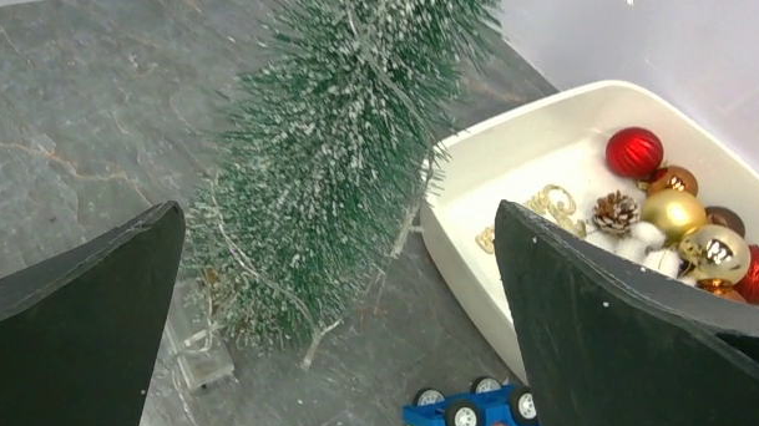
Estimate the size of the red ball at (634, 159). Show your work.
Real span ~ 5.6 cm
Opposite edges: (634, 127), (634, 178)
Apparent span = 178 - 127 = 51 px
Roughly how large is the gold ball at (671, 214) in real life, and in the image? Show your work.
Real span ~ 4.9 cm
Opposite edges: (658, 228), (692, 194)
Apparent span = sqrt((692 - 658)**2 + (228 - 194)**2) = 48 px
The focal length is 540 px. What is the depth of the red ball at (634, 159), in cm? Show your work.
Depth = focal length * real span / apparent span = 540 * 5.6 / 51 = 59.3 cm
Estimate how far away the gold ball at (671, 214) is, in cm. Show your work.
Depth = focal length * real span / apparent span = 540 * 4.9 / 48 = 55.1 cm
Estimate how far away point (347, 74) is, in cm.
22.3
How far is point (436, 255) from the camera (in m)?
0.455
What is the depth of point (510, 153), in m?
0.557
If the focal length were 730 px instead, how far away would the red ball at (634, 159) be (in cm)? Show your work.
Depth = focal length * real span / apparent span = 730 * 5.6 / 51 = 80.2 cm
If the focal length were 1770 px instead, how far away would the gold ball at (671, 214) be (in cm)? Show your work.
Depth = focal length * real span / apparent span = 1770 * 4.9 / 48 = 180.7 cm
